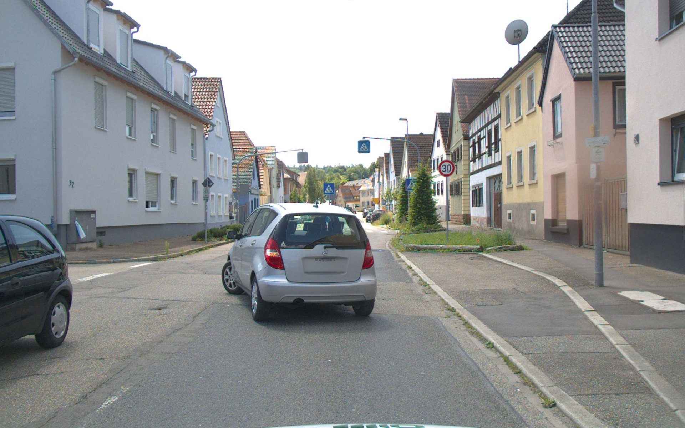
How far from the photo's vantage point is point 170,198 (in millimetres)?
29358

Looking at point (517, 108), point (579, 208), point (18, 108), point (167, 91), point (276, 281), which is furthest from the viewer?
point (167, 91)

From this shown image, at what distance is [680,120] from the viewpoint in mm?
11412

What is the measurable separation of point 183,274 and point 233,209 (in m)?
29.2

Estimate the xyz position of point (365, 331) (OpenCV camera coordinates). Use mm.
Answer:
(231, 1503, 7519)

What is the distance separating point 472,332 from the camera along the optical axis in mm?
7326

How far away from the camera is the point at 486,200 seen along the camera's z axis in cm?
3449

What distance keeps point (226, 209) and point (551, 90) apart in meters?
27.0

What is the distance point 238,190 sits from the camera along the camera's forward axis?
4376cm

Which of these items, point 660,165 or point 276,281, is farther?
point 660,165

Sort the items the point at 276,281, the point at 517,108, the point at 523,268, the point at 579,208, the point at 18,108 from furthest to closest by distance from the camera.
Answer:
the point at 517,108 → the point at 18,108 → the point at 579,208 → the point at 523,268 → the point at 276,281

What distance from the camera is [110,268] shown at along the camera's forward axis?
51.1 ft

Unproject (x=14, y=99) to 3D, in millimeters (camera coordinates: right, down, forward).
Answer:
(-11562, -3670, 19942)

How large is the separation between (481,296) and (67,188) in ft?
51.2

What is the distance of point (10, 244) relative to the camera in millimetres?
6075

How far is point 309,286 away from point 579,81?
566 inches

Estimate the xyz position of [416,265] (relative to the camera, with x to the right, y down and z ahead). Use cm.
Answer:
(184, 143, 1557)

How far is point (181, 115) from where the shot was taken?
31.4 metres

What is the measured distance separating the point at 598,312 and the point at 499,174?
24399mm

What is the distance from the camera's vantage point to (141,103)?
26.0 meters

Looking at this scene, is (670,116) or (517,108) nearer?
(670,116)

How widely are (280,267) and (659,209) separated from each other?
332 inches

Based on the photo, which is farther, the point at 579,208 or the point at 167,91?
the point at 167,91
